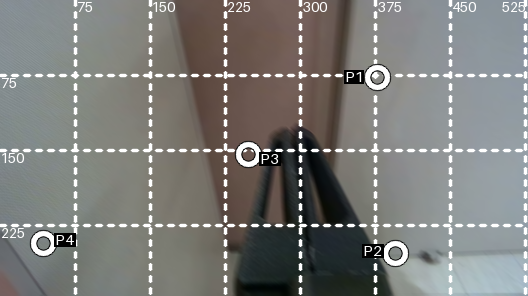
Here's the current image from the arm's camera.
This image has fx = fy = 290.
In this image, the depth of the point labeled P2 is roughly 82 cm.
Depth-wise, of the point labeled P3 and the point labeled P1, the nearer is the point labeled P1.
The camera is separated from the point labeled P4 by 19 cm.
